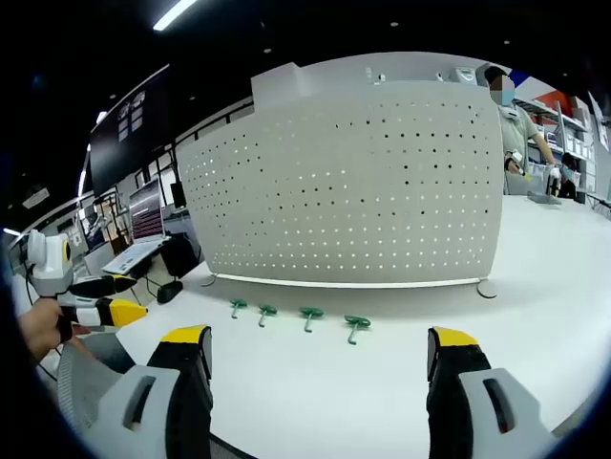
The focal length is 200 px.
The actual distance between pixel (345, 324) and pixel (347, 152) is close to 0.28 m.
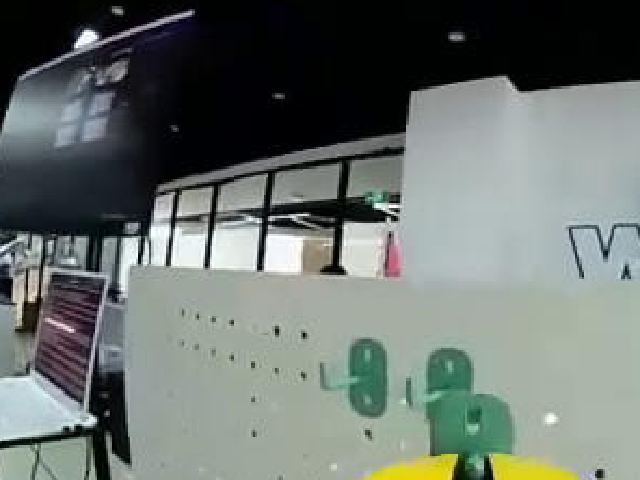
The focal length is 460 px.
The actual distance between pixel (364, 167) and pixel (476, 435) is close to 4.21 m.
